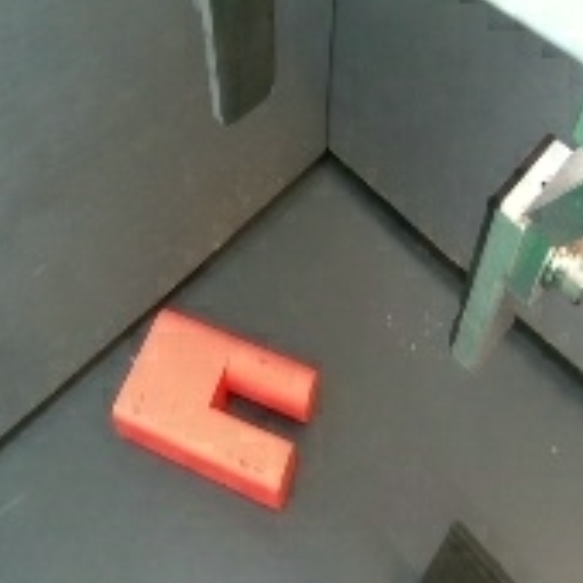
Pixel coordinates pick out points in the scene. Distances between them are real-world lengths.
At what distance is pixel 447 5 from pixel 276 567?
11.46 inches

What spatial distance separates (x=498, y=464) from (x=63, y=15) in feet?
1.048

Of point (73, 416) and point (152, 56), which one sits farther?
point (152, 56)

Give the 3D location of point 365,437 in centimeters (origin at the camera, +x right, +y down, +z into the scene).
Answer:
(4.3, 6.4, 31.0)

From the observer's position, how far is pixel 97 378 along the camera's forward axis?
33.6cm

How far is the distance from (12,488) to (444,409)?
250 millimetres

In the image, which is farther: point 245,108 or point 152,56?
point 152,56

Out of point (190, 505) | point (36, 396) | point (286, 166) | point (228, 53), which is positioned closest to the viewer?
point (228, 53)

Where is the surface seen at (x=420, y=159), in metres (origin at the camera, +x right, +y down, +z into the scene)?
(0.089, -0.069, 0.371)

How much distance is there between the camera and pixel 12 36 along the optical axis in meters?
0.310

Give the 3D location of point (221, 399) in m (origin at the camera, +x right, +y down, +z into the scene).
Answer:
(-0.040, 0.047, 0.313)

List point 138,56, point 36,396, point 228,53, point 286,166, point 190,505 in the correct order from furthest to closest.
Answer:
point 286,166, point 138,56, point 36,396, point 190,505, point 228,53

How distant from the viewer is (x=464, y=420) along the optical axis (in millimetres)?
312

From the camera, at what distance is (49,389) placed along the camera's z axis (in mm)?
322

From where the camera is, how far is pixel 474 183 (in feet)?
1.148

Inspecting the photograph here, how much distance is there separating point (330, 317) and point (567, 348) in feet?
0.478

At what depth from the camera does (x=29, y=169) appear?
315mm

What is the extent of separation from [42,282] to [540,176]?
28.5 centimetres

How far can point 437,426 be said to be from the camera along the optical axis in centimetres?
31.0

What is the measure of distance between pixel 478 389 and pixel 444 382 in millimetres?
21

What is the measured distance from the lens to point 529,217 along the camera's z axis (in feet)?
0.366

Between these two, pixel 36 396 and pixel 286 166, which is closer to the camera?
pixel 36 396

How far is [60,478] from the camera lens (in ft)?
1.005
